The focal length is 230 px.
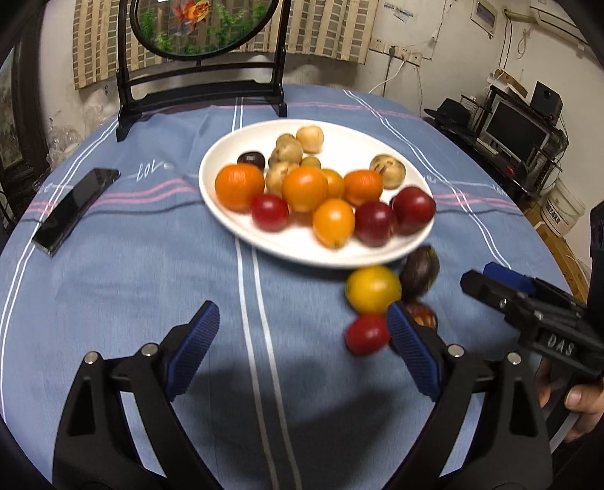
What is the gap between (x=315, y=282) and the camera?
0.18 meters

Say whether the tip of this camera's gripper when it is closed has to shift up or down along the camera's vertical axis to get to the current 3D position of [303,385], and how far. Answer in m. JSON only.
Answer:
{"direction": "down", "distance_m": 0.059}

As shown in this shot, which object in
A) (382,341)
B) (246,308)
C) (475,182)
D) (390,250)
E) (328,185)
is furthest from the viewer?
(475,182)

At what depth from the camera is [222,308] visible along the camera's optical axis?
0.506 feet

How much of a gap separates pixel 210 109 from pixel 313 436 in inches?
21.00

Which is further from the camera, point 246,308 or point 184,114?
point 184,114

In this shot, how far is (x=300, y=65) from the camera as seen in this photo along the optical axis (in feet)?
2.92

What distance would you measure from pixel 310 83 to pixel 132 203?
3.564 ft

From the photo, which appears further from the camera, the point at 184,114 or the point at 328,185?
the point at 184,114

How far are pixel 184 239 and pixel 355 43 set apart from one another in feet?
3.57

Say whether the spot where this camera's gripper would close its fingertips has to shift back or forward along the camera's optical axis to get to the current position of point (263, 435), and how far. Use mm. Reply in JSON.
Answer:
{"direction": "back", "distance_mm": 30}

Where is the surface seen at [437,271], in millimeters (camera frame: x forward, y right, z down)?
(162, 109, 26)

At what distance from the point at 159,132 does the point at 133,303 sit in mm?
326

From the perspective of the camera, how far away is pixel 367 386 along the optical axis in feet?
0.42

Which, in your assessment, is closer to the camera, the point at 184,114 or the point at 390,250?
the point at 390,250

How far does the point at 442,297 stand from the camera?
0.18 meters

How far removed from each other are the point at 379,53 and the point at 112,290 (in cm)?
136.4

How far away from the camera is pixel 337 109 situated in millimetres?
456

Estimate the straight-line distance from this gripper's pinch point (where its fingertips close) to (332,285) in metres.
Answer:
0.06

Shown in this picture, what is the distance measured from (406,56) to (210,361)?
1.46 metres

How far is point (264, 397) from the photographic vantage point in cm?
11.9

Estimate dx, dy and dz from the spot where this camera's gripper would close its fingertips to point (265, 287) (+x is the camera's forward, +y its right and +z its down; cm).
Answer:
(4.4, -2.7, 0.3)

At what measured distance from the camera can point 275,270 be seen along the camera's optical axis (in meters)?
0.18

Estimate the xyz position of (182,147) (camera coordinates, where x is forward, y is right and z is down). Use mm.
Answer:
(287, -173, -133)

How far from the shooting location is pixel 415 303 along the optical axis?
152 mm

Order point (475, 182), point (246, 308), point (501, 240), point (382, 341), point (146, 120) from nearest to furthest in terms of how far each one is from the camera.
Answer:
point (382, 341) < point (246, 308) < point (501, 240) < point (475, 182) < point (146, 120)

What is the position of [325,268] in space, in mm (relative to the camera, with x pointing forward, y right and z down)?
(190, 19, 24)
